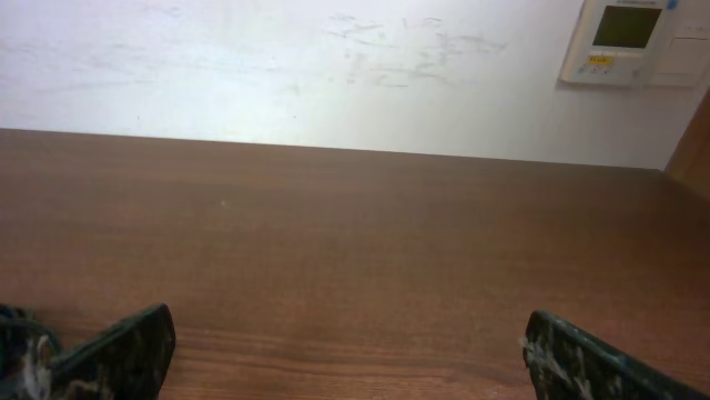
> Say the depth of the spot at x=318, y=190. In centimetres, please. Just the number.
50.3
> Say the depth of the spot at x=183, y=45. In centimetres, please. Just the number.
54.1
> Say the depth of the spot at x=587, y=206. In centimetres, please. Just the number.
51.6
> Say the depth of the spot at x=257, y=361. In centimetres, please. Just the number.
27.1
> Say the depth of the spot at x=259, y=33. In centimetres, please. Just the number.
53.3
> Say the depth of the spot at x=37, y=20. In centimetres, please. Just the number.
52.5
